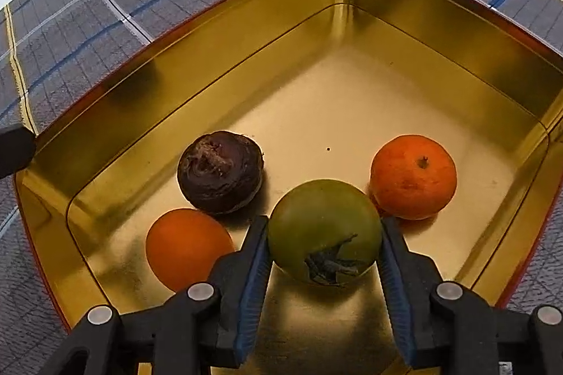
Suppose each object is pasted where the other one was. Is the orange near (411, 173) now to the right or left of the dark fruit near (221, 168)? Left.
Which way, left or right in the camera's view, would the dark fruit near (221, 168) move if kicked on the side turned away from the orange near (411, 173)? Right.
